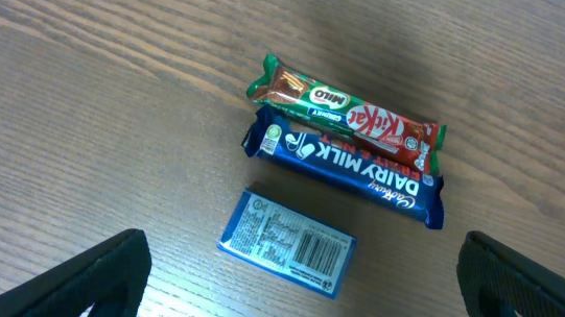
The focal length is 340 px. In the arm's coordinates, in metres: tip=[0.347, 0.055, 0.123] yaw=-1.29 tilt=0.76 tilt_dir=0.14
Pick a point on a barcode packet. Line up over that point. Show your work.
Barcode packet: pixel (295, 247)
Going straight down, the gripper lands at: (273, 239)
Error right in the picture ≈ 0.012 m
Error up in the picture ≈ -0.004 m
Picture right, in the arm's axes = (cos(yaw), sin(yaw)) = (cos(-1.29), sin(-1.29)) = (0.277, -0.961)
Picture up, in the arm's axes = (-sin(yaw), cos(yaw)) = (0.961, 0.277)
Move = error right · picture right + error up · picture up = 0.012 · (0.277, -0.961) + (-0.004) · (0.961, 0.277) = (-0.001, -0.013) m
New position = tip + move = (0.347, 0.055) + (-0.001, -0.013) = (0.346, 0.042) m
Length of the move = √((-0.001)² + (-0.013)²) = 0.013 m
Lined up already (within 0.02 m)? 0.013 < 0.02, so yes
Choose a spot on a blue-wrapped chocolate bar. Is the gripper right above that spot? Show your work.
Blue-wrapped chocolate bar: pixel (311, 153)
Going straight down, the gripper lands at: (273, 239)
Error right in the picture ≈ 0.023 m
Error up in the picture ≈ 0.055 m
Picture right, in the arm's axes = (cos(yaw), sin(yaw)) = (cos(-1.29), sin(-1.29)) = (0.277, -0.961)
Picture up, in the arm's axes = (-sin(yaw), cos(yaw)) = (0.961, 0.277)
Move = error right · picture right + error up · picture up = 0.023 · (0.277, -0.961) + 0.055 · (0.961, 0.277) = (0.059, -0.007) m
New position = tip + move = (0.347, 0.055) + (0.059, -0.007) = (0.406, 0.048) m
Length of the move = √(0.059² + (-0.007)²) = 0.059 m
Lined up (within 0.02 m)? 0.059 ≥ 0.02, so no
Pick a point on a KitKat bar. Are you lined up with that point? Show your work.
KitKat bar: pixel (401, 139)
Going straight down, the gripper lands at: (273, 239)
Error right in the picture ≈ 0.084 m
Error up in the picture ≈ 0.066 m
Picture right, in the arm's axes = (cos(yaw), sin(yaw)) = (cos(-1.29), sin(-1.29)) = (0.277, -0.961)
Picture up, in the arm's axes = (-sin(yaw), cos(yaw)) = (0.961, 0.277)
Move = error right · picture right + error up · picture up = 0.084 · (0.277, -0.961) + 0.066 · (0.961, 0.277) = (0.087, -0.062) m
New position = tip + move = (0.347, 0.055) + (0.087, -0.062) = (0.434, -0.007) m
Length of the move = √(0.087² + (-0.062)²) = 0.107 m
Lined up (within 0.02 m)? 0.107 ≥ 0.02, so no
